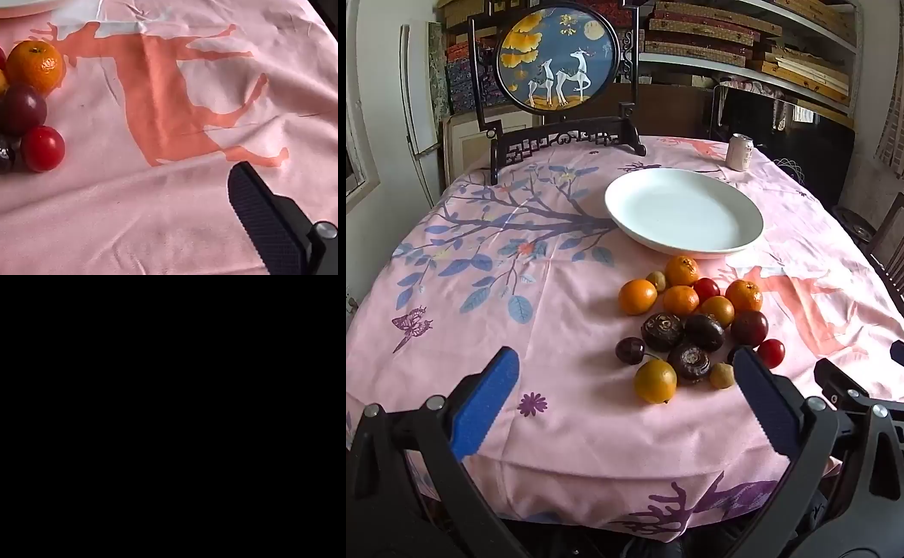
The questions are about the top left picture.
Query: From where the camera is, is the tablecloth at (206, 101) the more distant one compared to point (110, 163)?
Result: Yes.
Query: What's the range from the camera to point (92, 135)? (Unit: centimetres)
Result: About 22.5 centimetres.
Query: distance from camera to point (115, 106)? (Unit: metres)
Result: About 0.240 metres.
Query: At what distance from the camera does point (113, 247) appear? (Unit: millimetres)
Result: About 180 millimetres.
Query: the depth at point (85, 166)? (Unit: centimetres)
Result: About 21.1 centimetres.
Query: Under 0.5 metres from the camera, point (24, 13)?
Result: Yes.
